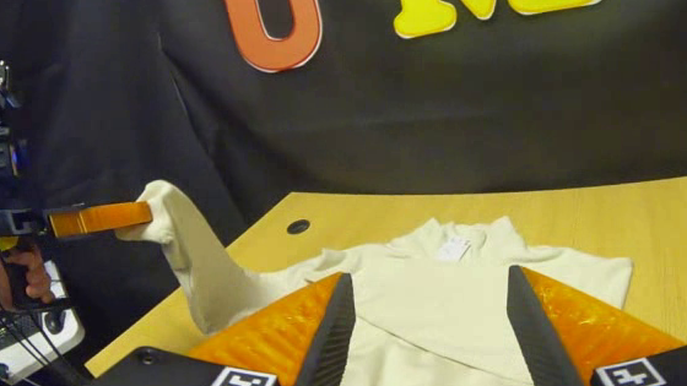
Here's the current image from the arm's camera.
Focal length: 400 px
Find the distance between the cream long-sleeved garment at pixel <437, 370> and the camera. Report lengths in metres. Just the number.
0.414
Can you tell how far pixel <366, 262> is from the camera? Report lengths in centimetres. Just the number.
67.4
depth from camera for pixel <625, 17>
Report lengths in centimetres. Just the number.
42.2
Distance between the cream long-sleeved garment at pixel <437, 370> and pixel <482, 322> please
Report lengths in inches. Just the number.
3.6
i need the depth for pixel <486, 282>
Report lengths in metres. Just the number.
0.527
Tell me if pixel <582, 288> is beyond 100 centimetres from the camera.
no
